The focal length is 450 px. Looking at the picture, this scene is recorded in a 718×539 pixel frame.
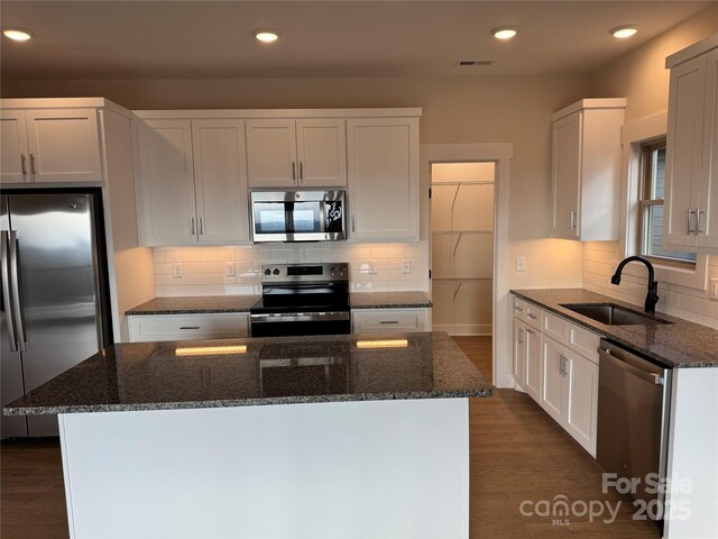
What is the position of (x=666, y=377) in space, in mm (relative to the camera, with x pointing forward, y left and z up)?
(1961, -1341, -472)

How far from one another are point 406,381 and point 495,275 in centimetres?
245

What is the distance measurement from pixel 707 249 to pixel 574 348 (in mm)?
908

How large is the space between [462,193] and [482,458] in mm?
3603

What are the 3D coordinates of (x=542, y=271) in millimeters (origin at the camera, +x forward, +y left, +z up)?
(3848, -1568, -14)

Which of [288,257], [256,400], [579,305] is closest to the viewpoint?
[256,400]

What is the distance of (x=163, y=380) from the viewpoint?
170 centimetres

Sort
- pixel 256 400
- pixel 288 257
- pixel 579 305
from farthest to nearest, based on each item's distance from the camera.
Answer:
pixel 288 257 → pixel 579 305 → pixel 256 400

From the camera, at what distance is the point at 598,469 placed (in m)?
2.67

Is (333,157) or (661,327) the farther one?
(333,157)

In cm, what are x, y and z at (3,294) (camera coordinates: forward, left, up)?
(293, 231, -16)

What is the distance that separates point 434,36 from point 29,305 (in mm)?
3173

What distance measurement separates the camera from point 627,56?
10.4 feet

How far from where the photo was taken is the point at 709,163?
210 cm

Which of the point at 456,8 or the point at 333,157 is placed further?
the point at 333,157

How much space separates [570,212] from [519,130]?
83cm

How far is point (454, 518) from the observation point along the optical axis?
1.71 metres

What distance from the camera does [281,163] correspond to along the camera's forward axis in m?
3.43

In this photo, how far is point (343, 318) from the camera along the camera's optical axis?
3.28m

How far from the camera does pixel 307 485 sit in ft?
5.55

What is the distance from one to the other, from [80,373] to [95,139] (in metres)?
1.88

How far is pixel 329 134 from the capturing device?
3416 millimetres

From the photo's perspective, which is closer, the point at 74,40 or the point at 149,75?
the point at 74,40
